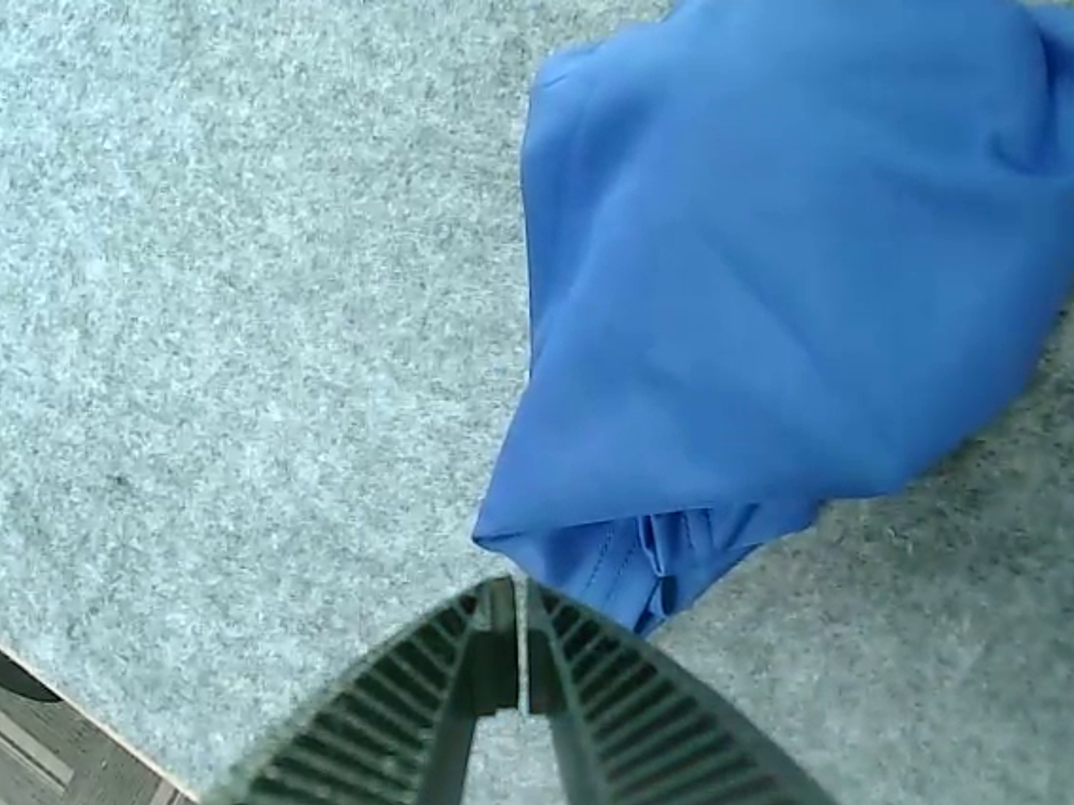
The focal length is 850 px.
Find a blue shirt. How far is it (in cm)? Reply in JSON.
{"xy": [795, 284], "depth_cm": 19.2}
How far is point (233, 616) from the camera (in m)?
0.29
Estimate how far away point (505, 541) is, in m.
0.24
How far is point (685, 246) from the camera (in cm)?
19.8
